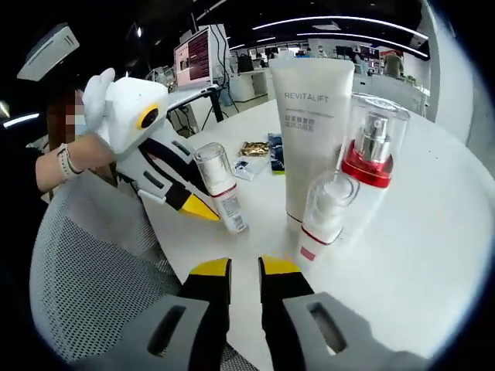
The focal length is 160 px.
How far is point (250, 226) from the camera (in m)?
0.216
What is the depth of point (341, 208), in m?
0.080
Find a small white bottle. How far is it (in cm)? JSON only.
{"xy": [210, 158], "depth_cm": 13.3}
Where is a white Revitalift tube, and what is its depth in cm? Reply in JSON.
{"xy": [313, 86], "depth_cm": 8.3}
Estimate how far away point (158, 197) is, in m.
0.149
